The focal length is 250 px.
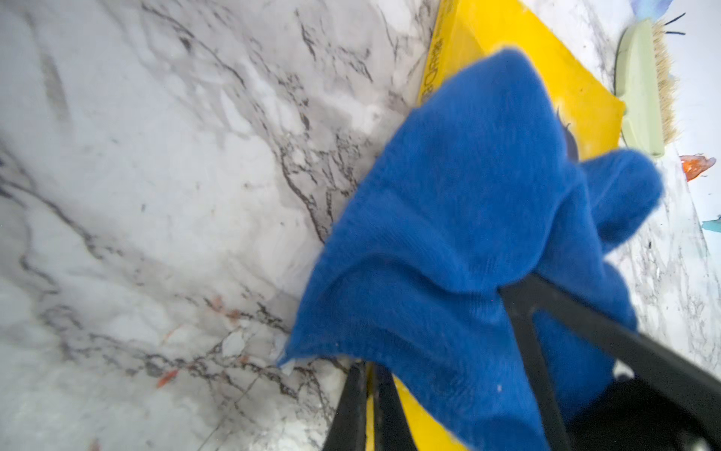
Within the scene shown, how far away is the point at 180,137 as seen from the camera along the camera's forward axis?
0.08 metres

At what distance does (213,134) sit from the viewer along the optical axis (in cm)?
8.0

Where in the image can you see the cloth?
(468, 215)

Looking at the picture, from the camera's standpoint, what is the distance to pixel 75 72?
65 mm

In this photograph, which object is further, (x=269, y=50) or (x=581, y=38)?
(x=581, y=38)

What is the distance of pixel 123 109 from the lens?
0.07 metres

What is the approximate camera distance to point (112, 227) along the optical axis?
70mm

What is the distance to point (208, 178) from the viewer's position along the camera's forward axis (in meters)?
0.08

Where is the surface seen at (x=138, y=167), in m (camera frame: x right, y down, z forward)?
(-0.064, -0.016, 0.072)

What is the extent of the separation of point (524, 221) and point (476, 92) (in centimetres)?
4.3

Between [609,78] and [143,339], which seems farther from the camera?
[609,78]

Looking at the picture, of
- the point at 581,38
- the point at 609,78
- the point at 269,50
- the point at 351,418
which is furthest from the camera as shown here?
the point at 609,78

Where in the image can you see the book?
(506, 47)

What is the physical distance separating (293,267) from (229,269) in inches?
0.82

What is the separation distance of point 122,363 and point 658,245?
457 millimetres

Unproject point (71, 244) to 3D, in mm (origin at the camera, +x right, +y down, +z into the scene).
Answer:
(-76, 4, 66)

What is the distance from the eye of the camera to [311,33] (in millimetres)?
94

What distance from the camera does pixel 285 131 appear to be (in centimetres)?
9.1

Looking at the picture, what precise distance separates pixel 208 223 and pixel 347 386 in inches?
2.58
